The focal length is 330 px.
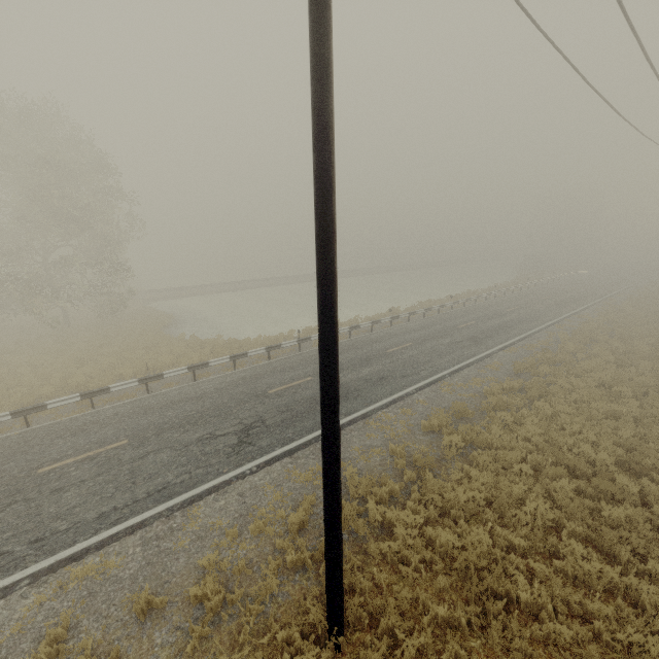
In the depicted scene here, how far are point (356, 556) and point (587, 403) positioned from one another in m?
11.2

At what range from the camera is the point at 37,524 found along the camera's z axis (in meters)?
7.63

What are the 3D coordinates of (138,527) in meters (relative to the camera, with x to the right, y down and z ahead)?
(-4.43, 4.59, 7.64)

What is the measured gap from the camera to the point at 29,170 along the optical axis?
22.4 m

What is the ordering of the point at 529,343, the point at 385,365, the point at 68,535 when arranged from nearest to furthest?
1. the point at 68,535
2. the point at 385,365
3. the point at 529,343

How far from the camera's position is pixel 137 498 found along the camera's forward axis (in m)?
8.34

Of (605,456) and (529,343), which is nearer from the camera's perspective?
(605,456)

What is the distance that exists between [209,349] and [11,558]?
44.1ft

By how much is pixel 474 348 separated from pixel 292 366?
10.2 metres

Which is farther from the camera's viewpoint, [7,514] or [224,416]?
[224,416]

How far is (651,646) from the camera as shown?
4930 mm

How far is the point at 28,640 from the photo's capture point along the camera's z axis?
557 centimetres

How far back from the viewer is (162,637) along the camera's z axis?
5551mm

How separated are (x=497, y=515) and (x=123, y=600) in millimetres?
7991

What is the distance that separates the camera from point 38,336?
970 inches

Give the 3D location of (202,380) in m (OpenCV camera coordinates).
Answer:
(-6.02, 2.41, 15.59)

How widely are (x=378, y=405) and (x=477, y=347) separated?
907 cm

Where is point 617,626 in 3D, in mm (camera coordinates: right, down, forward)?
(4702, 4853, 5383)

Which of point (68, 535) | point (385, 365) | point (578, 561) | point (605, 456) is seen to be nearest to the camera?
point (578, 561)

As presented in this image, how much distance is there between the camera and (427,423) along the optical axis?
1121 centimetres

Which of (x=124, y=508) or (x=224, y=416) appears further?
(x=224, y=416)

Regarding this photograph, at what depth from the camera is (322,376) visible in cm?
412

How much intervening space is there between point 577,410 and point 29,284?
31.9 metres
